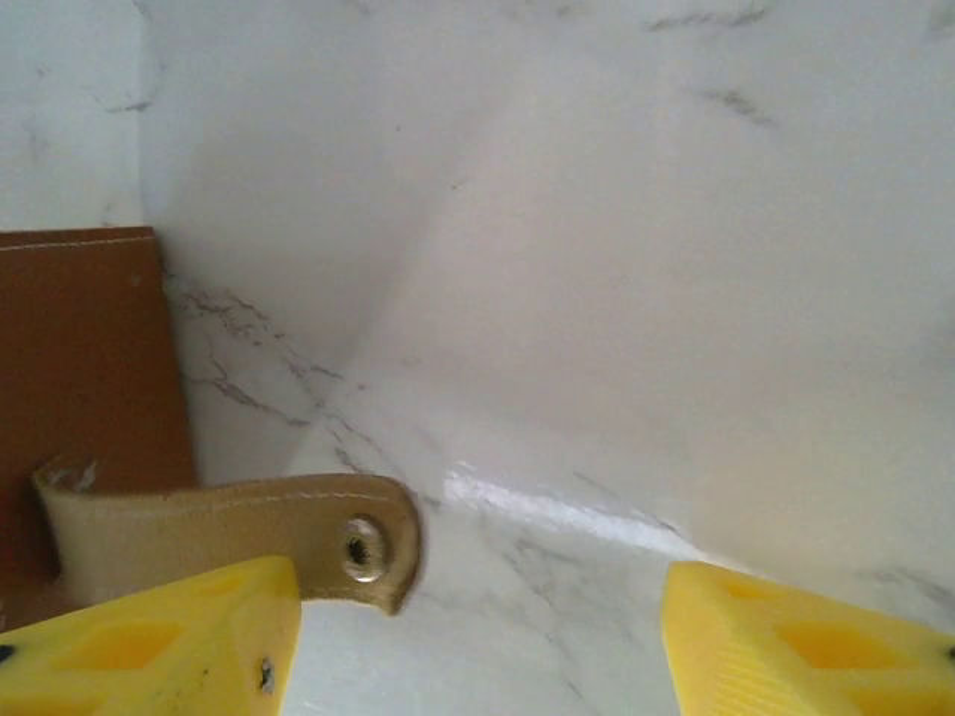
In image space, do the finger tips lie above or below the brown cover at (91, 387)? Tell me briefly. In the photo, the finger tips are below the brown cover at (91, 387).
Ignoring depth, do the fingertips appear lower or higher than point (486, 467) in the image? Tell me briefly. In the image, the fingertips appear lower than point (486, 467).
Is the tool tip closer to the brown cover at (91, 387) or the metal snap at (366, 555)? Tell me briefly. The metal snap is closer.
